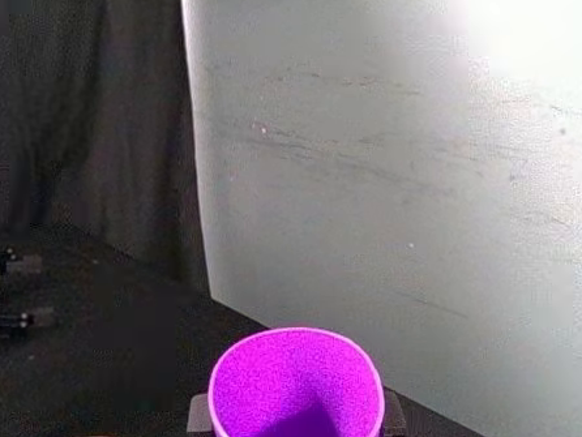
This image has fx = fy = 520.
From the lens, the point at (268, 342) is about 16.0cm away.
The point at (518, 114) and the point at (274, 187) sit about 44.5cm from each other.
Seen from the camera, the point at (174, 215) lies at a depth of 101.5cm.
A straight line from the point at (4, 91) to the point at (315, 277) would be 63.5cm long.
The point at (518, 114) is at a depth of 67.5cm.
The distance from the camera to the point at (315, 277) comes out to 96.3cm.
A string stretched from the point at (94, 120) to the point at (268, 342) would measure 91.7cm.
